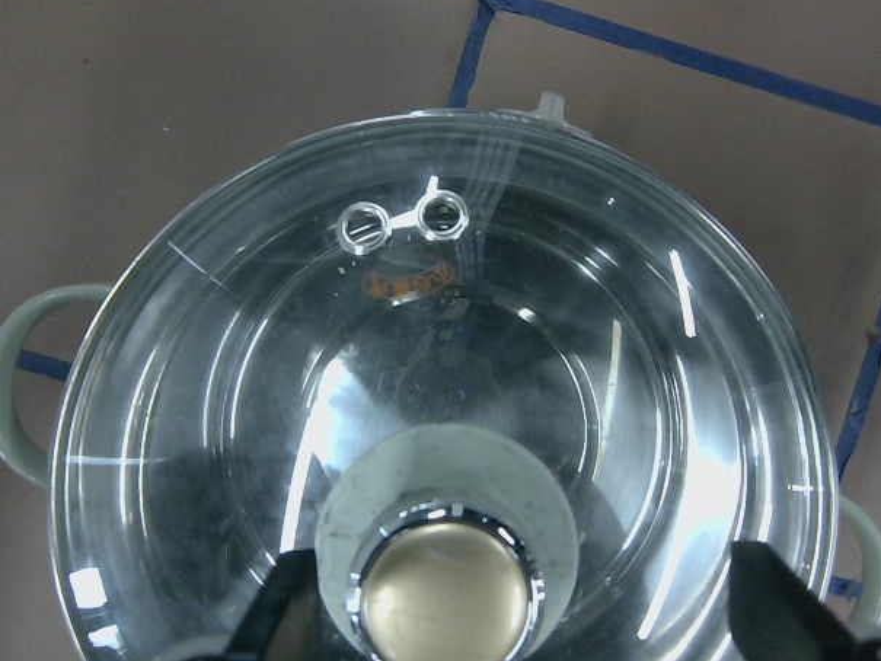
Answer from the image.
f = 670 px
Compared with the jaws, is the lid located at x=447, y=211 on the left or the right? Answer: left
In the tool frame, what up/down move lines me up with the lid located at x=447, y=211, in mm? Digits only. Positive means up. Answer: 86
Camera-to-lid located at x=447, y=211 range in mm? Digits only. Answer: 209
